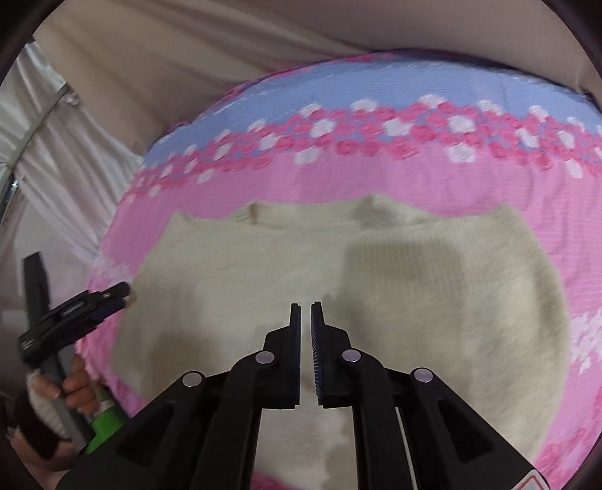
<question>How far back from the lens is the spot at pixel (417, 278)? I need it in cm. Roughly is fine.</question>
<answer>I'd say 16 centimeters.</answer>
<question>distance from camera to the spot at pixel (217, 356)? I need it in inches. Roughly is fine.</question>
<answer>Estimated at 8 inches.</answer>
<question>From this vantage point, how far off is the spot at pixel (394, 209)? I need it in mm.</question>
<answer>The spot at pixel (394, 209) sits about 190 millimeters away.</answer>
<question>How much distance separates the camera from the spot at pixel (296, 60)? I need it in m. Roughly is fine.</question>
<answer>About 0.41 meters from the camera.</answer>
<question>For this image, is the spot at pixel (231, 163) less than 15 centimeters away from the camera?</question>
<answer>no</answer>
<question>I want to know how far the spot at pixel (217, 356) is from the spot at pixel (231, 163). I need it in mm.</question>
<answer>The distance is about 263 millimeters.</answer>
